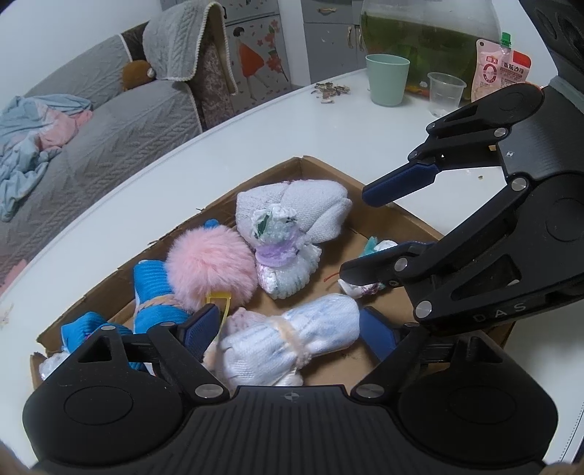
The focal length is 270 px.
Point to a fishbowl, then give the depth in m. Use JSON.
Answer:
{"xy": [427, 33], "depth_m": 0.312}

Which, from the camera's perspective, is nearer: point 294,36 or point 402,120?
point 402,120

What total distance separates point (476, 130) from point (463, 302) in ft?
0.343

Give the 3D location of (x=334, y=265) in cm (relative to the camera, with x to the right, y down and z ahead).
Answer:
(3.4, 1.3, 22.0)

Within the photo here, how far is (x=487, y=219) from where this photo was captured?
82 mm

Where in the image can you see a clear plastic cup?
(445, 91)

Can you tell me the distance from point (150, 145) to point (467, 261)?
110.8 centimetres

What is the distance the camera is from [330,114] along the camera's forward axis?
39.5cm

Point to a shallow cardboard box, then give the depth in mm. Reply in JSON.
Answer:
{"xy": [317, 164], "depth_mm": 227}

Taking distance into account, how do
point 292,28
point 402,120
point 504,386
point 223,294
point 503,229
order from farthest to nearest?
point 292,28
point 402,120
point 223,294
point 503,229
point 504,386

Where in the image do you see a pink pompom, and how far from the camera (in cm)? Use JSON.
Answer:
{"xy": [211, 266], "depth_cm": 17.6}

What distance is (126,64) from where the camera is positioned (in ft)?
3.292

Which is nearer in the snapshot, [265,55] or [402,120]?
[402,120]

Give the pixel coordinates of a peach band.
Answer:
(292, 335)

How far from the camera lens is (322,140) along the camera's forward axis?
1.140 ft

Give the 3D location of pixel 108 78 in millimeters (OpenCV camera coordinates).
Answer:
(-965, -895, 986)

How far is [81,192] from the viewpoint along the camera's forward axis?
786 millimetres

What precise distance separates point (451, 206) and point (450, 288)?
210 mm

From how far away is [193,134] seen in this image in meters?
1.027

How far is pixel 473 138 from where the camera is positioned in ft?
0.362

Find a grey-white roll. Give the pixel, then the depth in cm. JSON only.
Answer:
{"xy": [302, 208], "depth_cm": 19.0}

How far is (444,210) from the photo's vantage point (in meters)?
0.248

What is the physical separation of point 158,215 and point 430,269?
0.297 meters
